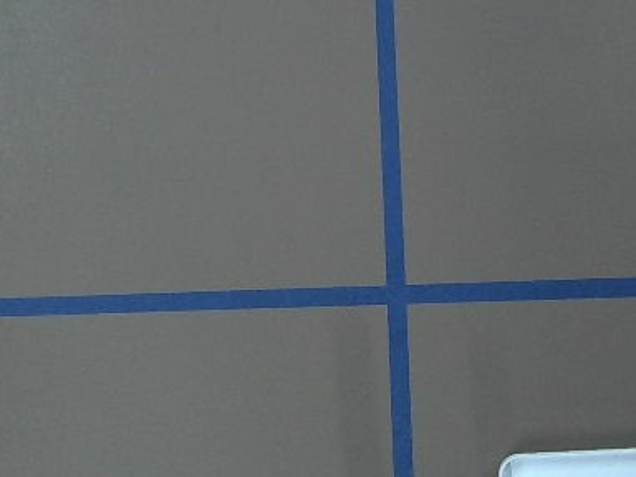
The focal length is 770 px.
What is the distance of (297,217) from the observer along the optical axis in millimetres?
412

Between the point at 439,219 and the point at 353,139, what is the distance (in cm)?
6.3

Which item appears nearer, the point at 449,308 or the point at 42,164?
the point at 449,308

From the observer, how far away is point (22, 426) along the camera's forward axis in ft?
1.360

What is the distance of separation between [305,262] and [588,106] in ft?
0.560

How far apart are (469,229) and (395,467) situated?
0.128 meters

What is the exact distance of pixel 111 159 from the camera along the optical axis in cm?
42.7

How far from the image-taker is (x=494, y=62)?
41.1cm

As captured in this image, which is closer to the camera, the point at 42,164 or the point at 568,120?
the point at 568,120

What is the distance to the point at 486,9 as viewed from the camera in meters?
0.415

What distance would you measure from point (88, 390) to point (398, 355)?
16.5 centimetres

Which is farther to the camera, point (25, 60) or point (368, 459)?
point (25, 60)

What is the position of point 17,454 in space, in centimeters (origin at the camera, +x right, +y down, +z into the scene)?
(-15.8, 11.4, 41.3)

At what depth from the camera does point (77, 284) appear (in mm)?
421

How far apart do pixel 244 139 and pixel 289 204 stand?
0.044m

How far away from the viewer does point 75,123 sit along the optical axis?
432 millimetres

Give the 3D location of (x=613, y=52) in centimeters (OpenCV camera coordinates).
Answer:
(15.7, -9.9, 40.4)

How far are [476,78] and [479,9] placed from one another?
39 millimetres

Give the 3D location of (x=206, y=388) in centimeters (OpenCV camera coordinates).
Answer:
(-5.8, 7.8, 40.7)

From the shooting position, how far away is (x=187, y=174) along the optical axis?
1.382ft

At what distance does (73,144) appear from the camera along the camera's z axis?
1.412 feet
